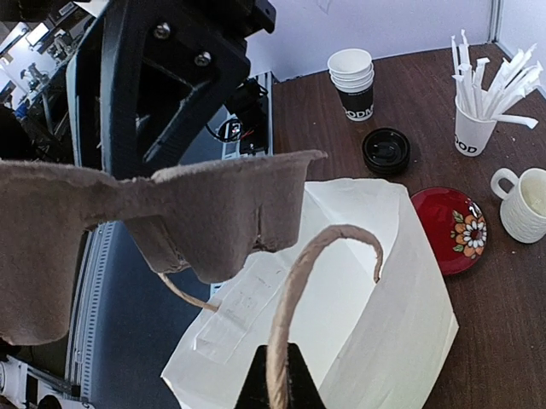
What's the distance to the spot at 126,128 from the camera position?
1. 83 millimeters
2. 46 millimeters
1

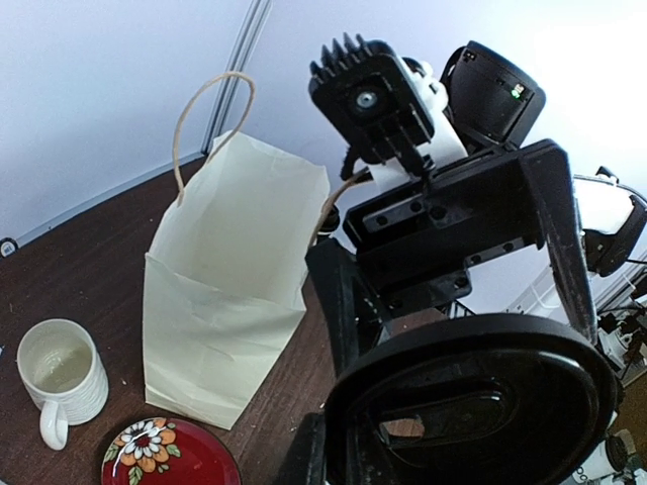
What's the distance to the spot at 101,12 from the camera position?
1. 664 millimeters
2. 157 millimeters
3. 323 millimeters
3

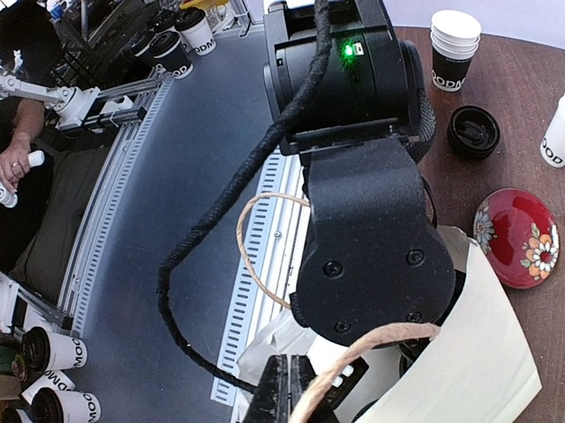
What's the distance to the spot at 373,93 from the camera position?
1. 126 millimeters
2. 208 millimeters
1

